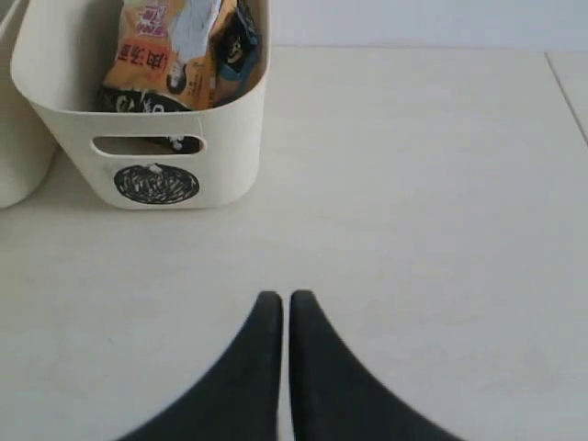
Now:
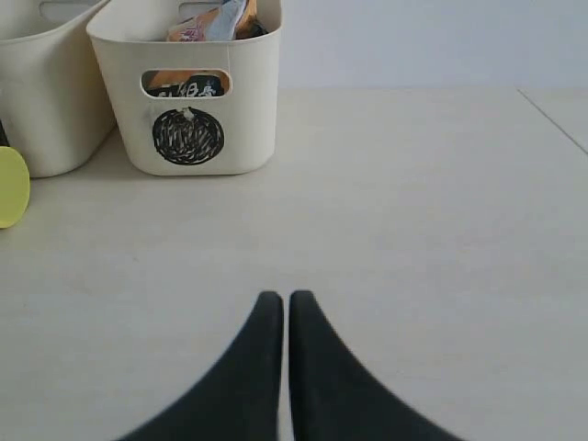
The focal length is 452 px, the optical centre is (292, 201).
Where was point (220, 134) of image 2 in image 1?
[194, 182]
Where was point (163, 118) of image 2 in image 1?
[126, 172]
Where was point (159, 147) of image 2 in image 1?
[124, 192]
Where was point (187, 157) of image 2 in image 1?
[158, 199]
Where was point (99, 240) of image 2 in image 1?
[67, 312]
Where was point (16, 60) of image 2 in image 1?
out of view
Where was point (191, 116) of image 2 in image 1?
[159, 169]
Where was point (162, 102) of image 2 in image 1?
[122, 159]
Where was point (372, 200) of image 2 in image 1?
[363, 252]
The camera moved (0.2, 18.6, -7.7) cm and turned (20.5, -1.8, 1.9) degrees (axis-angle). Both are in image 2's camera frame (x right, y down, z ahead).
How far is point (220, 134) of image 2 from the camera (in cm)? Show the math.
Match in image 1: (194, 182)
Lens distortion: small
Corrected for the turn = (194, 182) rotated by (-20.5, 1.8, -1.9) degrees = (206, 352)
Parallax in y = 352 - 134 = 218 px
Pixels from centre = 352 - 201 = 151 px
Depth = (focal length * move down - pixels from centre * move ahead) / parallax = (452 * 18.6 - 151 * (-7.7)) / 218 = (8407.2 - (-1162.7)) / 218 = 9569.9 / 218 = 43.9 cm
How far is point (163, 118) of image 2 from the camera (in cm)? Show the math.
Match in image 1: (126, 172)
Lens distortion: small
Corrected for the turn = (126, 172) rotated by (-20.5, 1.8, -1.9) degrees = (137, 343)
Parallax in y = 343 - 118 = 225 px
Pixels from centre = 343 - 201 = 142 px
Depth = (focal length * move down - pixels from centre * move ahead) / parallax = (452 * 18.6 - 142 * (-7.7)) / 225 = (8407.2 - (-1093.4)) / 225 = 9500.6 / 225 = 42.2 cm
